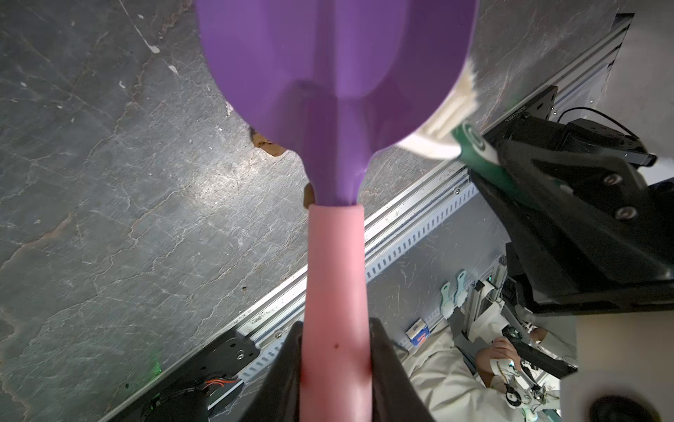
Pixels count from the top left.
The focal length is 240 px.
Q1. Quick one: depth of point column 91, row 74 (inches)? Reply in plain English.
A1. Maybe 5.3 inches.

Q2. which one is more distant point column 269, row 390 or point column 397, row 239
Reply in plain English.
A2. Point column 397, row 239 is more distant.

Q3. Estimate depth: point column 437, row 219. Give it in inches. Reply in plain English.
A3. I'd say 16.4 inches.

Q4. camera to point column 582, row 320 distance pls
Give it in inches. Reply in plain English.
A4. Its depth is about 5.2 inches.

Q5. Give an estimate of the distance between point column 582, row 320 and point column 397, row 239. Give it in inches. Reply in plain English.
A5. About 9.9 inches, straight-line.

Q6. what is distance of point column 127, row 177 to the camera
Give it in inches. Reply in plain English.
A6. Looks like 6.5 inches.

